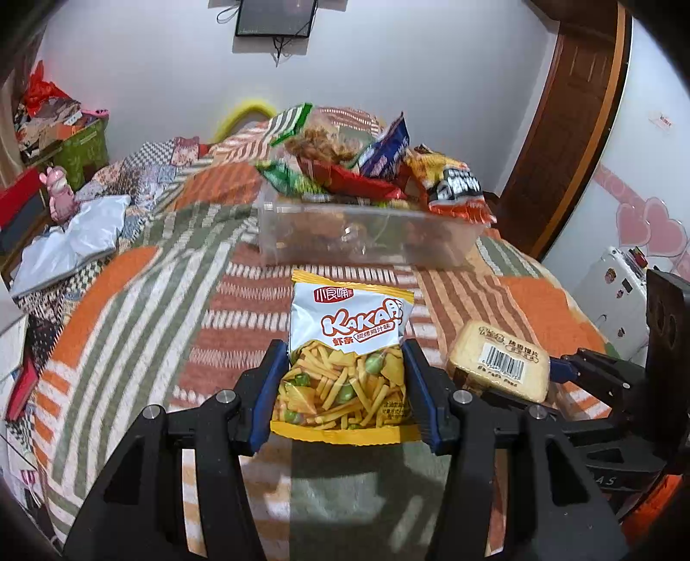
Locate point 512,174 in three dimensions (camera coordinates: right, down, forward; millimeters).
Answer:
(1484, -923, 1896)

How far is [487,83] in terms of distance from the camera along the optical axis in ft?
4.387

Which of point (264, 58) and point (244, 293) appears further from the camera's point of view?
point (264, 58)

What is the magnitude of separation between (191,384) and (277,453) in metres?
0.076

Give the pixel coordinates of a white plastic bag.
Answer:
(73, 246)

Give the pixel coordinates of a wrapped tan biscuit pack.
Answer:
[500, 367]

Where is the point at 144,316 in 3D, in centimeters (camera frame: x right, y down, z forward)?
(-17.9, 3.4, 18.4)

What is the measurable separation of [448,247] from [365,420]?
245mm

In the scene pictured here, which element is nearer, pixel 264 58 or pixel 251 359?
pixel 251 359

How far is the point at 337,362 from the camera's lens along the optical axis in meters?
0.105

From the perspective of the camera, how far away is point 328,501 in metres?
0.107

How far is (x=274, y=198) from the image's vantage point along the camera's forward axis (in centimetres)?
22.4

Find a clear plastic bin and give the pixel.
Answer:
(366, 242)

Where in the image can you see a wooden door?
(560, 130)

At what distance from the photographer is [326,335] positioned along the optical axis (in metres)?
0.113

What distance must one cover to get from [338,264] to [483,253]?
221 mm

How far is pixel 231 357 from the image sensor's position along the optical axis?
174mm

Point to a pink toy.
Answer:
(58, 194)

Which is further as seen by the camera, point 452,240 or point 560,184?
point 560,184

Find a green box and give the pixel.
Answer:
(82, 151)

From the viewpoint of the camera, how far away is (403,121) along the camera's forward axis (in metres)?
0.263

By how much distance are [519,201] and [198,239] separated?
237.4 centimetres

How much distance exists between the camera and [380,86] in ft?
4.259
